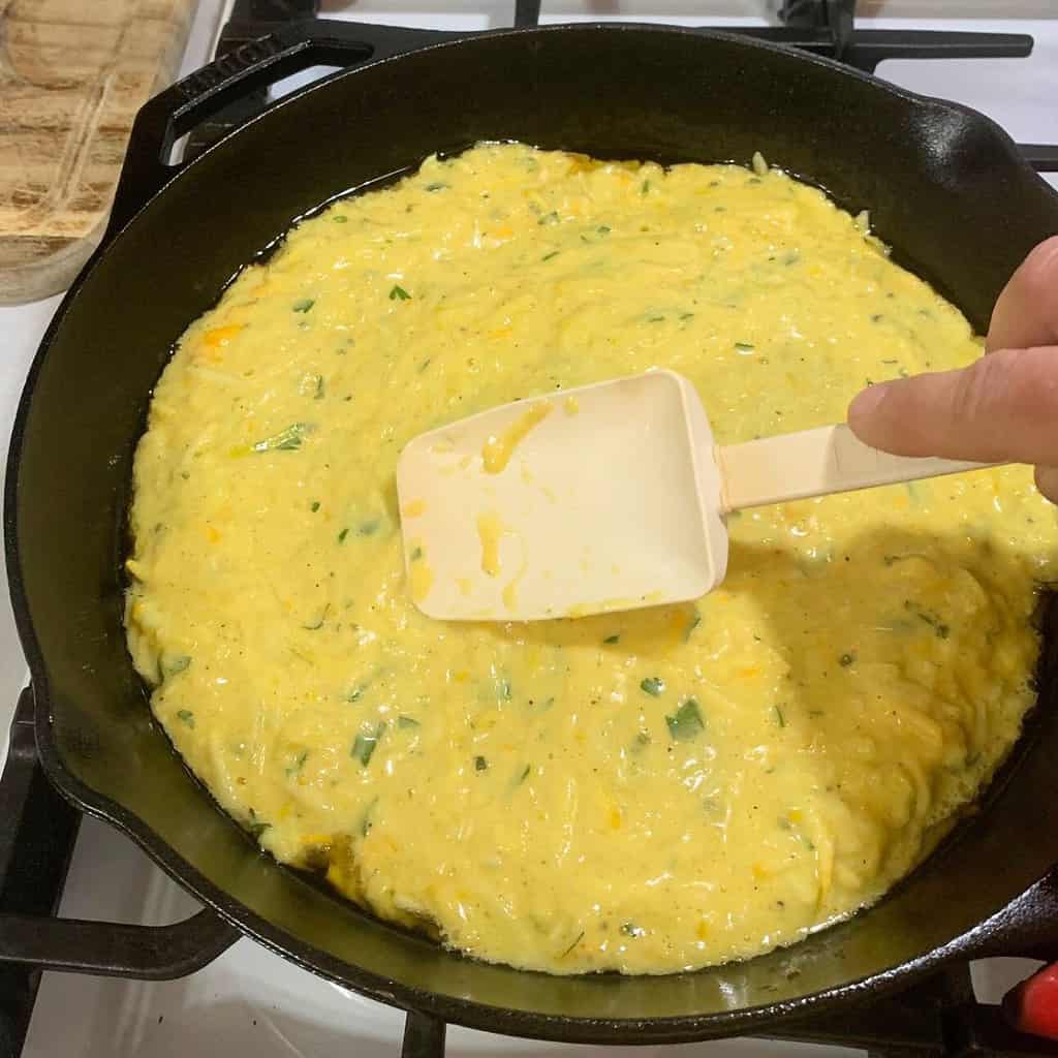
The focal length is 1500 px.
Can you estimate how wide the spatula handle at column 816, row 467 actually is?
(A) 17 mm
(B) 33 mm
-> (A)
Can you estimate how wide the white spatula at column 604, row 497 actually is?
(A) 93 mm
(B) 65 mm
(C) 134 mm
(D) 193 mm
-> (B)
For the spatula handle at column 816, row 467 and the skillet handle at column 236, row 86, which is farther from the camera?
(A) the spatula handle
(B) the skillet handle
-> (B)
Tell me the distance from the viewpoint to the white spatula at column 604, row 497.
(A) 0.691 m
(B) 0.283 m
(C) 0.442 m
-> (C)
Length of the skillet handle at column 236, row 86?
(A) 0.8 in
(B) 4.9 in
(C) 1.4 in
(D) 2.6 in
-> (B)
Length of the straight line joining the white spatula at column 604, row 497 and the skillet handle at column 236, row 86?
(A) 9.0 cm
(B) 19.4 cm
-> (B)
